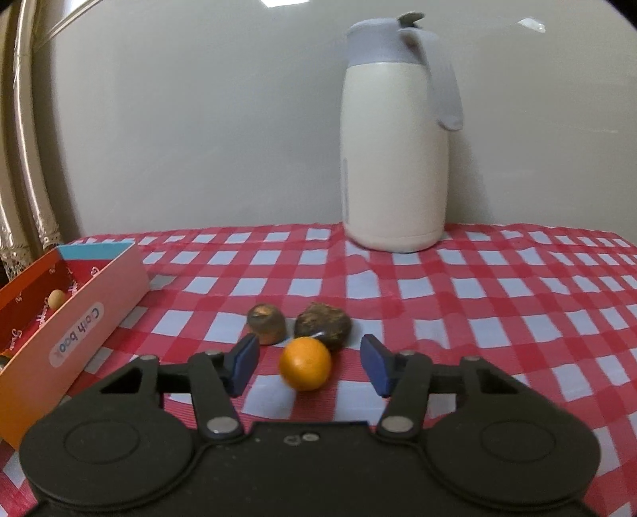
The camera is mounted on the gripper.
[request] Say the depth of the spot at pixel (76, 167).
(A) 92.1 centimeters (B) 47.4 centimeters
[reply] B
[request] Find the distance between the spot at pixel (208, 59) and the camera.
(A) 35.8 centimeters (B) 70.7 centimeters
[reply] A
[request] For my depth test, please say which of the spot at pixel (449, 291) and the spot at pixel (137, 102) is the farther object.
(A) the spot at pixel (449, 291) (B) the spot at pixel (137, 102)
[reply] B
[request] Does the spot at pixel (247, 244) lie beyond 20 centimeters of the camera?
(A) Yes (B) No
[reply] A
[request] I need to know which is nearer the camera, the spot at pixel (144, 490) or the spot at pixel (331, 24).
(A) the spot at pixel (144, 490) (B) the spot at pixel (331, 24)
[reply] A
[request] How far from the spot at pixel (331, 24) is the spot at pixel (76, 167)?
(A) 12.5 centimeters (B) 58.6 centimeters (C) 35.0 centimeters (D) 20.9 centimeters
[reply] B
